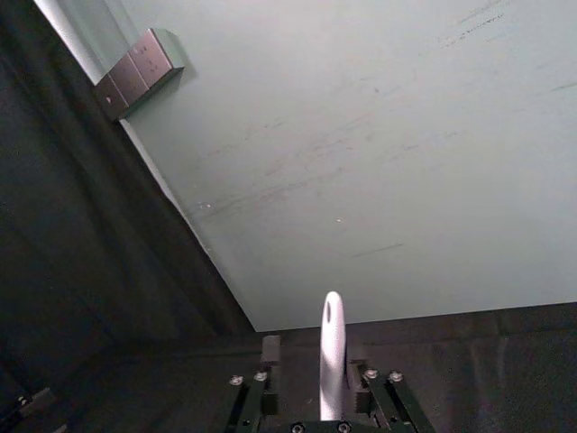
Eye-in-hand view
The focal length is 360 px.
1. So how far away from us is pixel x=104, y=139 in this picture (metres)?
0.860 m
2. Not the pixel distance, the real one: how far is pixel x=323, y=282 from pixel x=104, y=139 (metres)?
0.637 m
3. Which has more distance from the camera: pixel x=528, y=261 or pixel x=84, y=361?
pixel x=84, y=361
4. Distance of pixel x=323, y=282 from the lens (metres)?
0.857 m
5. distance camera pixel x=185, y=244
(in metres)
0.926 m
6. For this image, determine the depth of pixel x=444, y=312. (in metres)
0.748 m
